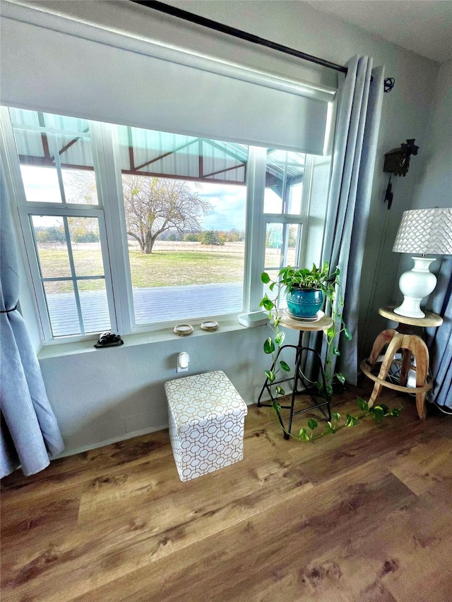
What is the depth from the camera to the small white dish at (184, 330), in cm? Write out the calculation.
Edge pixels: (173, 330), (193, 330)
Physical span across the view ≈ 12.7 cm
Span in the image = 193 − 173 = 20 px
Focal length ≈ 240 px
Depth = focal length × physical span ÷ span in the image = 240 × 12.7 ÷ 20 = 152.4 cm
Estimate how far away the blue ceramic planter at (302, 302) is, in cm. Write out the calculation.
Edge pixels: (286, 302), (323, 302)
Physical span across the view ≈ 21.1 cm
Span in the image = 323 − 286 = 37 px
Depth = focal length × physical span ÷ span in the image = 240 × 21.1 ÷ 37 = 136.9 cm
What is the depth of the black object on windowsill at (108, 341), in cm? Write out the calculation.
Edge pixels: (94, 344), (123, 341)
Physical span across the view ≈ 16.6 cm
Span in the image = √((123 − 94)² + (344 − 341)²) = 29 px
Depth = focal length × physical span ÷ span in the image = 240 × 16.6 ÷ 29 = 137.4 cm
